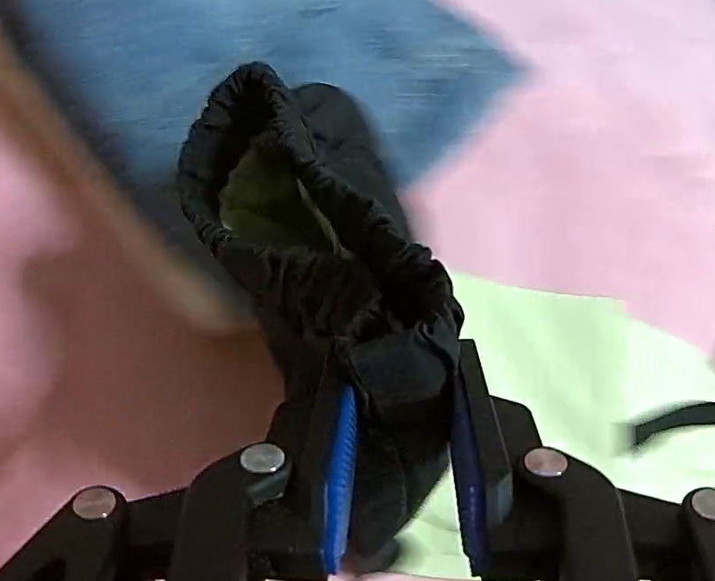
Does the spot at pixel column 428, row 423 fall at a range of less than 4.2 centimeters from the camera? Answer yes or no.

No.

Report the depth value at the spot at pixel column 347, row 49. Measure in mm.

Maybe 231 millimeters.

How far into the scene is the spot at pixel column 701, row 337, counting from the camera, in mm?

The camera is 444 millimeters from the spot at pixel column 701, row 337.

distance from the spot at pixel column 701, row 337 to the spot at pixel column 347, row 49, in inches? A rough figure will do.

roughly 16 inches

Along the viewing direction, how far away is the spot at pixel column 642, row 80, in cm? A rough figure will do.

Roughly 56 centimeters.

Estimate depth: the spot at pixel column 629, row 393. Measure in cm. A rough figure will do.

It's about 36 centimeters away.

